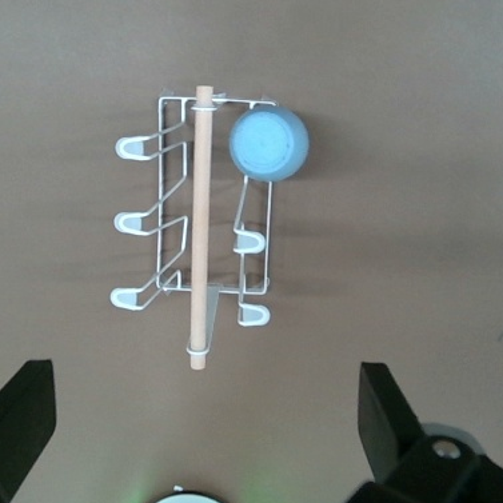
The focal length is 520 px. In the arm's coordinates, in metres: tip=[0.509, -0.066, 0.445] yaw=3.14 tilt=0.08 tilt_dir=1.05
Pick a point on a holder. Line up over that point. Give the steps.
Holder: pixel (250, 242)
Where the gripper would land: (245, 190)
Offset right in the image: about 0.007 m
Offset up in the image: about -0.024 m
Image right, in the arm's axes = (cos(yaw), sin(yaw)) = (cos(3.14), sin(3.14)) = (-1.000, 0.002)
Image up, in the arm's axes = (-sin(yaw), cos(yaw)) = (-0.002, -1.000)
Move = offset right * image right + offset up * image up = 0.007 * (-1.000, 0.002) + (-0.024) * (-0.002, -1.000) = (-0.007, 0.024) m
New position = tip + move = (0.509, -0.066) + (-0.007, 0.024) = (0.502, -0.042) m
Length of the move = sqrt((-0.007)^2 + 0.024^2) = 0.025 m
Lined up before the move (within 0.02 m)? 0.025 >= 0.02, so no
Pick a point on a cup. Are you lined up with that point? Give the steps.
Cup: pixel (270, 143)
Where the gripper would land: (245, 190)
Offset right in the image: about 0.026 m
Offset up in the image: about 0.063 m
Image right, in the arm's axes = (cos(yaw), sin(yaw)) = (cos(3.14), sin(3.14)) = (-1.000, 0.002)
Image up, in the arm's axes = (-sin(yaw), cos(yaw)) = (-0.002, -1.000)
Move = offset right * image right + offset up * image up = 0.026 * (-1.000, 0.002) + 0.063 * (-0.002, -1.000) = (-0.026, -0.063) m
New position = tip + move = (0.509, -0.066) + (-0.026, -0.063) = (0.483, -0.129) m
Length of the move = sqrt((-0.026)^2 + (-0.063)^2) = 0.068 m
Lined up (within 0.02 m)? 0.068 >= 0.02, so no
